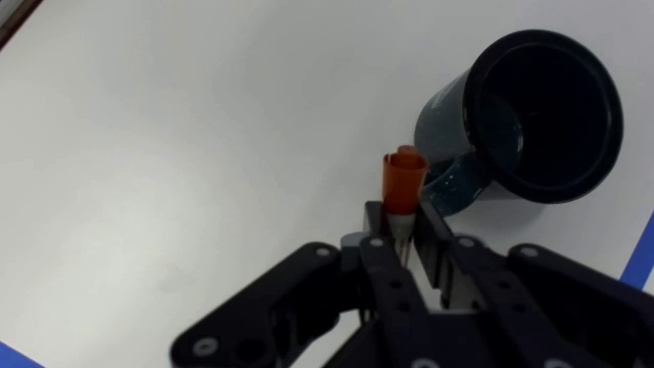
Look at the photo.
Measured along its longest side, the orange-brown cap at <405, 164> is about 3.0 centimetres.
